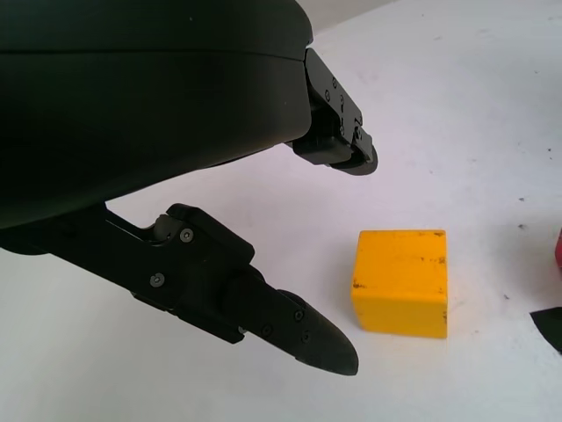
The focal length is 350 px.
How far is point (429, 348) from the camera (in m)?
0.21
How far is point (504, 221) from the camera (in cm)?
24.0
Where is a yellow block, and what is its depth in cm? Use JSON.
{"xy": [401, 281], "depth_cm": 18.9}
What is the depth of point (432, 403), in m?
0.19
